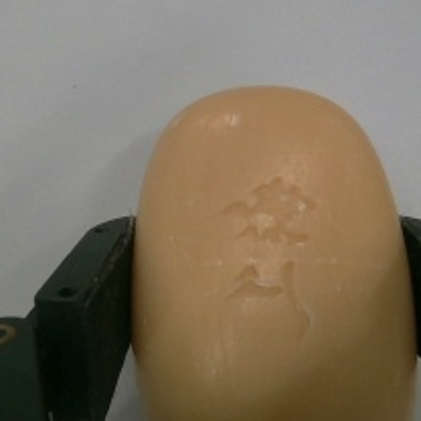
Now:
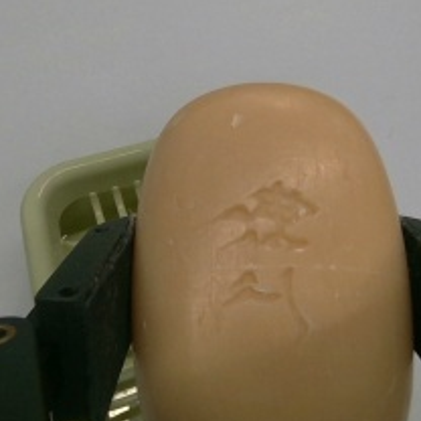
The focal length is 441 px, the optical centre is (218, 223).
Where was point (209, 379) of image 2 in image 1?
moved
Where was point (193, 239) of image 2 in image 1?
moved
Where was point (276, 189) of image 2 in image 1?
moved
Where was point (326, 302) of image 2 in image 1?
moved
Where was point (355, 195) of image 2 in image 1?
moved
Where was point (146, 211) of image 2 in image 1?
moved
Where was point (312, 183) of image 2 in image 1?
moved
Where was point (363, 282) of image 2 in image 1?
moved
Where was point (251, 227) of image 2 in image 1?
moved
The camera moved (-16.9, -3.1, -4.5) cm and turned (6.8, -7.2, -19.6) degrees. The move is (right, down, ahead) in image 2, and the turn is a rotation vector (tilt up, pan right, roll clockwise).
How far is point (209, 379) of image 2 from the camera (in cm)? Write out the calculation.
Match in image 1: it moved, so can't triangulate
Estimated depth: about 7.0 cm
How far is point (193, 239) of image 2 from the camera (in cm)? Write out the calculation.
Match in image 1: it moved, so can't triangulate
Estimated depth: about 7.6 cm
